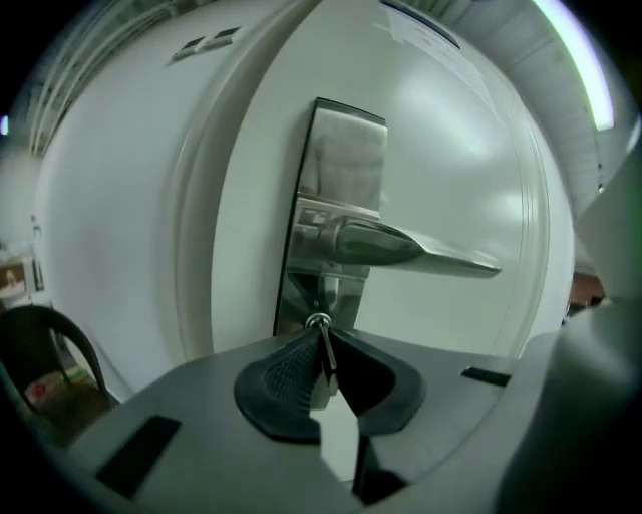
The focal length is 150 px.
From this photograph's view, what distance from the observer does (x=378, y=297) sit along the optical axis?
0.447ft

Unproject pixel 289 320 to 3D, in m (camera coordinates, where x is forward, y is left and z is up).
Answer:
(0.126, 0.028, -0.058)

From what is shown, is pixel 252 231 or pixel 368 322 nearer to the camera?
pixel 252 231

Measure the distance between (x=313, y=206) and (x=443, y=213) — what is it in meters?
0.145

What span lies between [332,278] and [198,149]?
0.232 metres

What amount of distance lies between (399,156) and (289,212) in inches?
4.79

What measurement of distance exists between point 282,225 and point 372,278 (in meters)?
0.091

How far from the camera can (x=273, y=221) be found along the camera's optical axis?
0.114 metres

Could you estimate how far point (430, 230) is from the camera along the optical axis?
0.138 metres

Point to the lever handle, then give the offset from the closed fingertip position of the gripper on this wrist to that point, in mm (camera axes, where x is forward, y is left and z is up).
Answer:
(401,245), offset (-48, -28, 58)

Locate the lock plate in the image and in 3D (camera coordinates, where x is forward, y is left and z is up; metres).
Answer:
[336, 162], at (0.107, -0.012, 0.073)

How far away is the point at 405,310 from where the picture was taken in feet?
0.469

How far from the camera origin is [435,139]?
129 millimetres

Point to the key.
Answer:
(329, 350)

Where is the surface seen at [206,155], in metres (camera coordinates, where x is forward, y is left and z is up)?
(0.143, 0.146, 0.127)

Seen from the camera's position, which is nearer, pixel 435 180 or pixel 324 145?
pixel 324 145

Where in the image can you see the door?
(452, 151)

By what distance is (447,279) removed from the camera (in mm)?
149

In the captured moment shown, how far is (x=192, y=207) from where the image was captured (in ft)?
0.487

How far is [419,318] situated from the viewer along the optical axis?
14.8 centimetres

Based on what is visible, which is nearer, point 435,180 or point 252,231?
point 252,231
